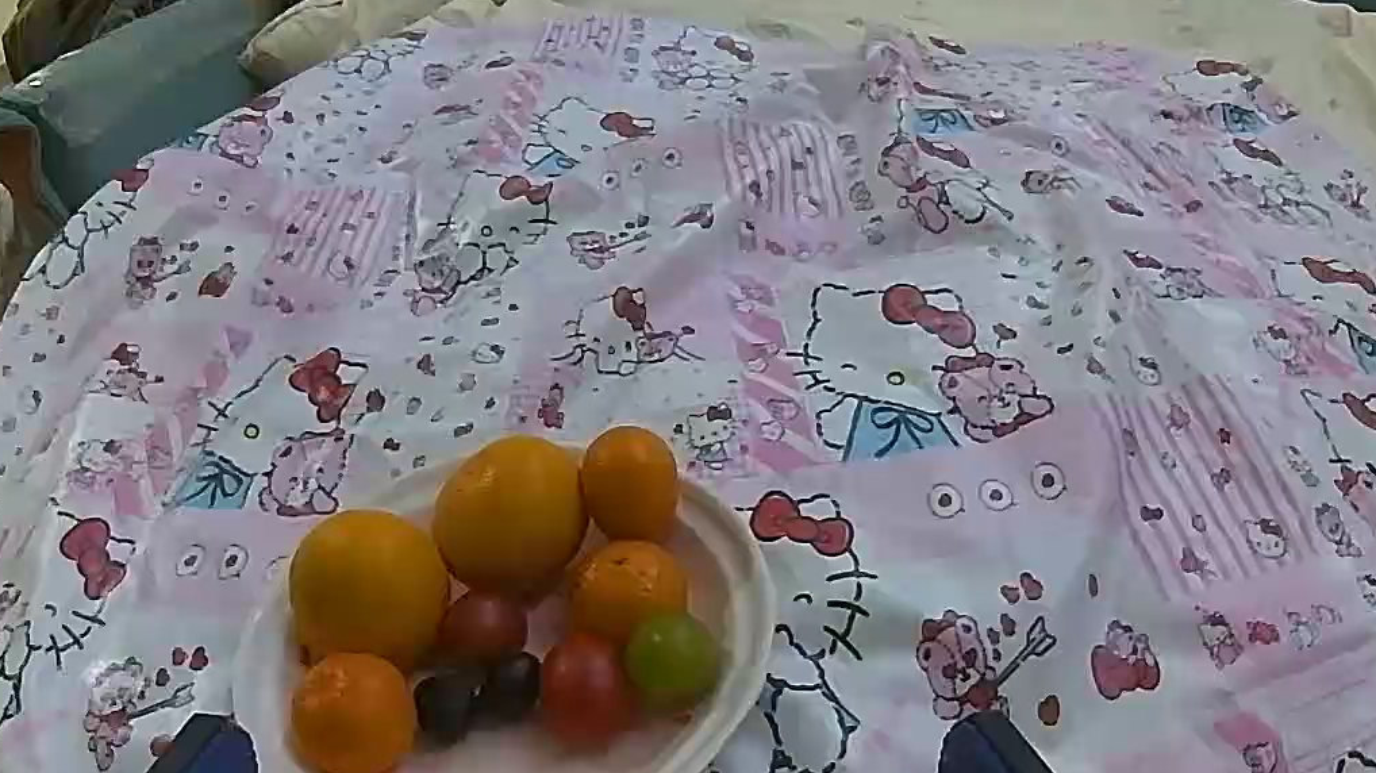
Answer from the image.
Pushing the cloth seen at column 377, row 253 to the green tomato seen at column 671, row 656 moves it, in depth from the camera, closer
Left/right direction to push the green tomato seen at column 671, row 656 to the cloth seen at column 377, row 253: left.
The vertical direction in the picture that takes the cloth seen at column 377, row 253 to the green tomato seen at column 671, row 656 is down.
